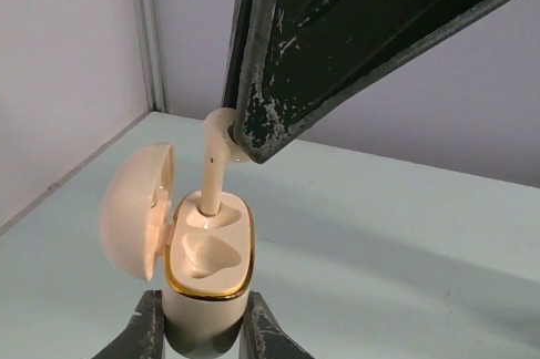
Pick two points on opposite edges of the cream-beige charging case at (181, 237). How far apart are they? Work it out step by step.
Real size ≈ 3.9 cm
Endpoints: (102, 246), (253, 229)
Apparent size = √((253 - 102)² + (246 - 229)²) = 152 px
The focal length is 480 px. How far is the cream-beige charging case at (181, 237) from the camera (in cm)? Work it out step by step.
Distance = focal length × real size / apparent size = 480 × 3.9 / 152 = 12.3 cm
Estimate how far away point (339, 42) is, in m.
0.119
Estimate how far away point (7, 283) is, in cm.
54.5
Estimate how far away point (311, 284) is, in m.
0.524
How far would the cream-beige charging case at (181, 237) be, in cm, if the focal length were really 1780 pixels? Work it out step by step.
Distance = focal length × real size / apparent size = 1780 × 3.9 / 152 = 45.7 cm
